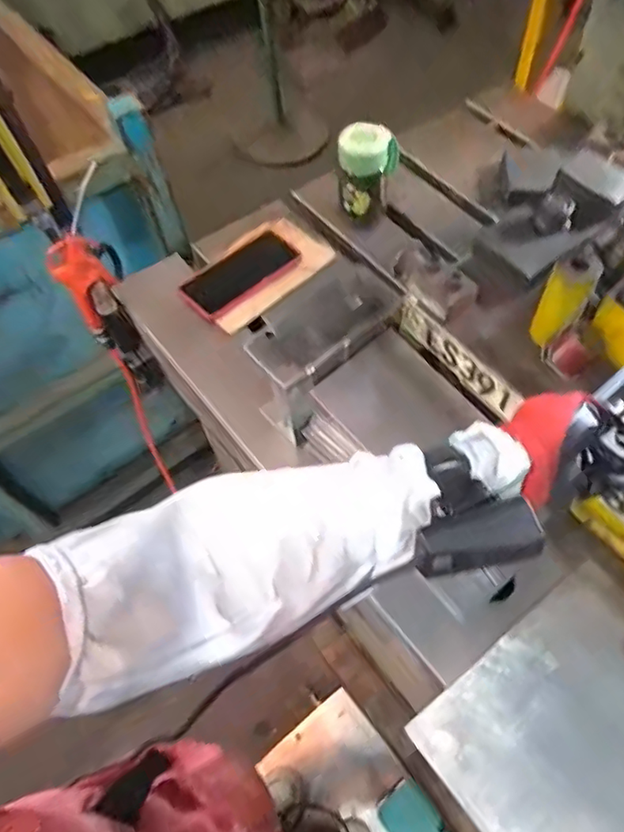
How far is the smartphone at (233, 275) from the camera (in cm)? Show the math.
Edge pixels: (194, 306), (285, 240)
Actual size parallel to the image plane ≈ 15.0 cm
Size in the image = √((285 - 194)² + (306 - 240)²) = 112 px
Focal length ≈ 570 px
Distance from the camera = focal length × actual size / size in the image = 570 × 15.0 / 112 = 76.3 cm
